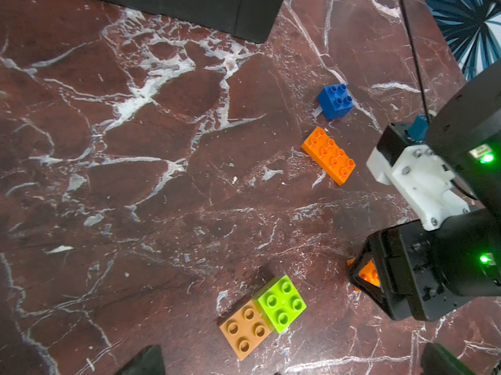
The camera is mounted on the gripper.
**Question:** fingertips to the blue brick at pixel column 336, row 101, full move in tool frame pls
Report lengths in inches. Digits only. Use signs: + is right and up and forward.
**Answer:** [+2.1, +1.8, +10.8]

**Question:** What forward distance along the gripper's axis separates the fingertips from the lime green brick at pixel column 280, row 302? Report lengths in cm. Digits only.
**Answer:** 10.0

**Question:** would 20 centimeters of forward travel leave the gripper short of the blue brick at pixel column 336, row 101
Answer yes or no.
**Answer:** Yes.

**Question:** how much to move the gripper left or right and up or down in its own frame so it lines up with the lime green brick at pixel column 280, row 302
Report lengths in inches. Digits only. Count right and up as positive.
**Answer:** [-0.3, -3.1]

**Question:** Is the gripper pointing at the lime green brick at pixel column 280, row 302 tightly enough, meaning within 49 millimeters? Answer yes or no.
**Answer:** No.

